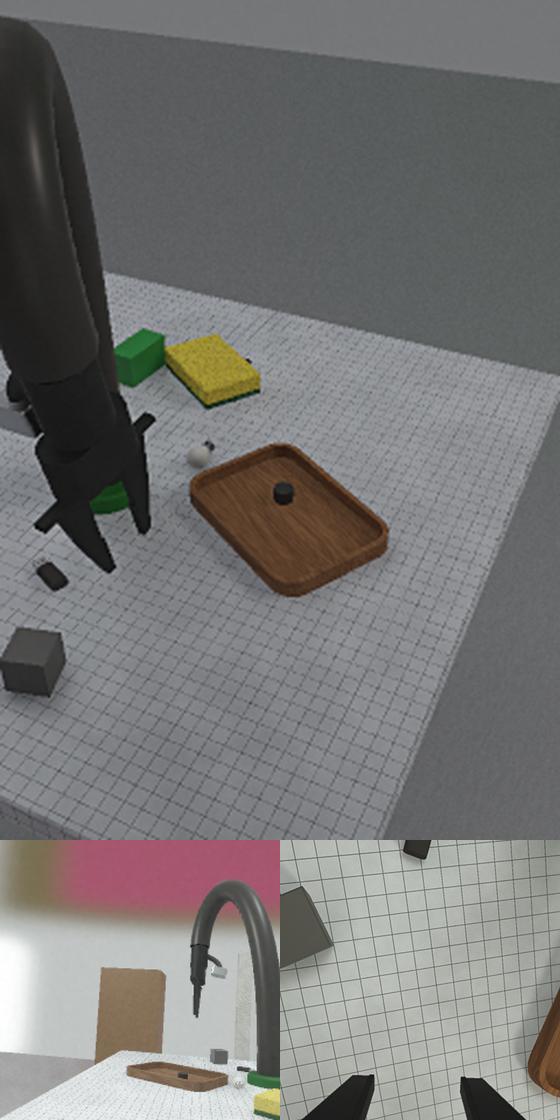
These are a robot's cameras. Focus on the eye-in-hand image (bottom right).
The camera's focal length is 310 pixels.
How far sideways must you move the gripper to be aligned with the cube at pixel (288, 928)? Left: 75 millimetres.
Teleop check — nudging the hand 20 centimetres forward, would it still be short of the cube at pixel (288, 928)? No.
